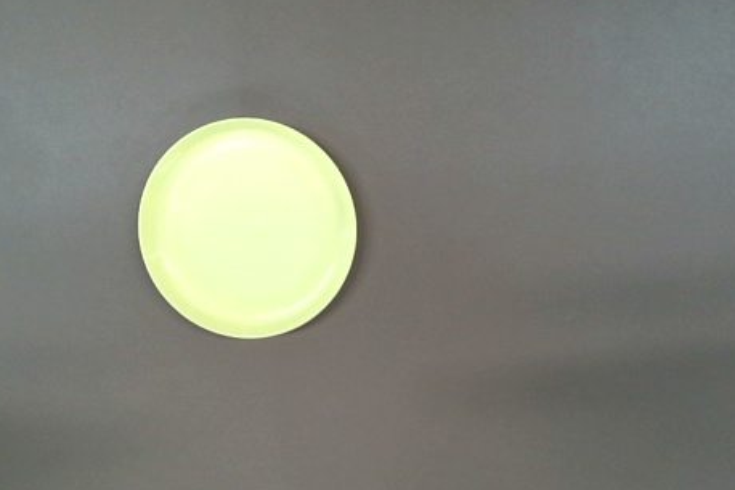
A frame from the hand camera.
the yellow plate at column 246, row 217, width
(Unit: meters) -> 0.185
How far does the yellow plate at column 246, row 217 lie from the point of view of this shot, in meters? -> 0.537
